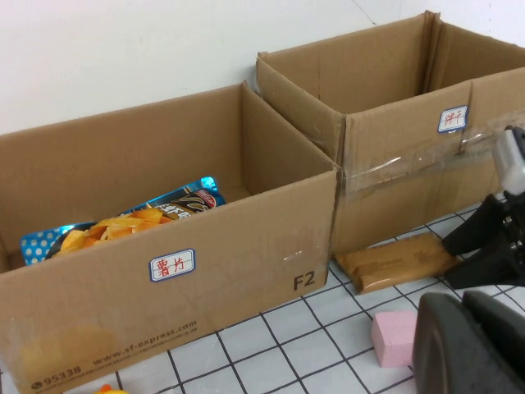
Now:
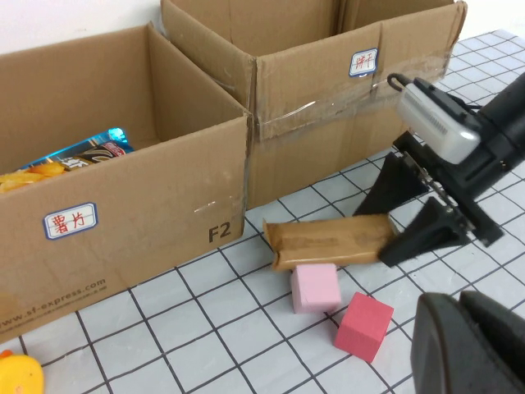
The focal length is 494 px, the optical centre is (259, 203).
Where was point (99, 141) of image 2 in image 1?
[192, 189]
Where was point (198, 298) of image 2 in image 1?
[282, 346]
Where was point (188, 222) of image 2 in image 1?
[275, 269]
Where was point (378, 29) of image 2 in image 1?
[468, 87]
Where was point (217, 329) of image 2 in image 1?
[301, 379]
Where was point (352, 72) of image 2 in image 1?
[441, 128]
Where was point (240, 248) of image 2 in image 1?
[323, 297]
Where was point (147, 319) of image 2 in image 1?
[233, 363]
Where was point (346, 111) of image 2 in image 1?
[434, 165]
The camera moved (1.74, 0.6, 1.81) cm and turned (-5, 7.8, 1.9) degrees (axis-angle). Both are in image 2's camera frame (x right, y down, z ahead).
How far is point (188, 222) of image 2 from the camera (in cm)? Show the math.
Same point in image 1: (275, 269)
Lens distortion: small
Without the rotation = (275, 269) rotated by (5, -7.8, -1.9) degrees = (209, 226)
Shift in x = 209 - 188 = 21 px
Pixels from centre = 209 - 259 = -50 px
Depth = (focal length * move right - pixels from centre * move ahead) / shift = (494 * 1.74 - (-50) * 1.81) / 21 = (859.56 - (-90.5)) / 21 = 950.06 / 21 = 45.2 cm
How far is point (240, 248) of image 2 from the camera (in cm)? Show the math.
Same point in image 1: (323, 297)
Lens distortion: small
Without the rotation = (323, 297) rotated by (5, -7.8, -1.9) degrees = (257, 251)
Shift in x = 257 - 240 = 17 px
Pixels from centre = 257 - 259 = -2 px
Depth = (focal length * move right - pixels from centre * move ahead) / shift = (494 * 1.74 - (-2) * 1.81) / 17 = (859.56 - (-3.62)) / 17 = 863.18 / 17 = 50.8 cm
